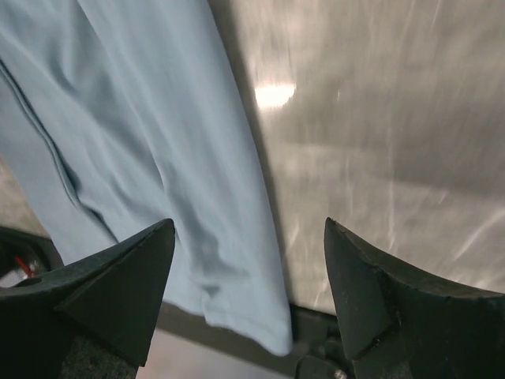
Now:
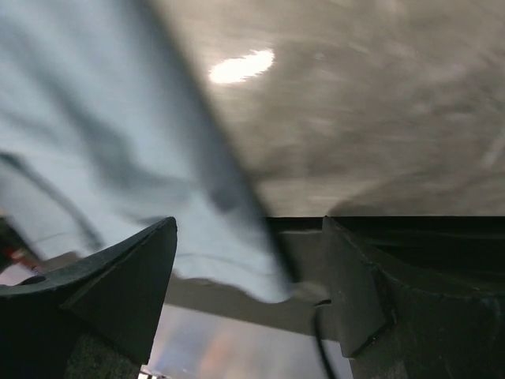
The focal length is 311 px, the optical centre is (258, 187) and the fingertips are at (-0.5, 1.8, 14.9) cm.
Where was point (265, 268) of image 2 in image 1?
[280, 333]
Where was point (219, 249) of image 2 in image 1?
[250, 313]
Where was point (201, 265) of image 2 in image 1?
[229, 319]
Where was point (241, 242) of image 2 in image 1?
[269, 312]
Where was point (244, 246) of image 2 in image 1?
[270, 315]
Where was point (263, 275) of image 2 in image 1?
[277, 337]
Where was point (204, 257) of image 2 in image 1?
[234, 315]
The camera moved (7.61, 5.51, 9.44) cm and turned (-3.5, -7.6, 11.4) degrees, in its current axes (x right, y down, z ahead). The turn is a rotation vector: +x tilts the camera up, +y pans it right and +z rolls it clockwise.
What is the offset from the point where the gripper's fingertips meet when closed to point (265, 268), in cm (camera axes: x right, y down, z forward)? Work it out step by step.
Match in image 1: (280, 333)
Lens distortion: small
With the camera's turn undone = (280, 333) rotated by (3.5, 7.6, -11.4) degrees = (348, 303)
Shift in x = 348 − 265 = 83 px
Pixels from centre = 348 − 258 = 90 px
Depth = (focal length × move right − pixels from centre × move ahead) ÷ shift = (311 × 7.61 − 90 × 9.44) ÷ 83 = (2366.71 − 849.6) ÷ 83 = 1517.11 ÷ 83 = 18.3 cm
Right of the camera = (x − centre x) × depth ÷ focal length = (265 − 258) × 18.3 ÷ 311 = 0.4 cm
Down from the camera = (y − centre y) × depth ÷ focal length = (268 − 187) × 18.3 ÷ 311 = 4.8 cm
From the fingertips = (right, down, depth) − fingertips = (0.4, 4.8, 18.3) − (-0.5, 1.8, 14.9) = (0.9, 3.0, 3.4) cm
Is that point where the fingertips would close? no
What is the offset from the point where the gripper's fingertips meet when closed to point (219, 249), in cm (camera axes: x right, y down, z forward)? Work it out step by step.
Match in image 1: (250, 313)
Lens distortion: small
With the camera's turn undone = (250, 313) rotated by (3.5, 7.6, -11.4) degrees = (314, 288)
Shift in x = 314 − 219 = 95 px
Pixels from centre = 314 − 258 = 56 px
Depth = (focal length × move right − pixels from centre × move ahead) ÷ shift = (311 × 7.61 − 56 × 9.44) ÷ 95 = (2366.71 − 528.64) ÷ 95 = 1838.07 ÷ 95 = 19.3 cm
Right of the camera = (x − centre x) × depth ÷ focal length = (219 − 258) × 19.3 ÷ 311 = -2.4 cm
Down from the camera = (y − centre y) × depth ÷ focal length = (249 − 187) × 19.3 ÷ 311 = 3.8 cm
From the fingertips = (right, down, depth) − fingertips = (-2.4, 3.8, 19.3) − (-0.5, 1.8, 14.9) = (-1.9, 2.0, 4.4) cm
Is that point where the fingertips would close? no
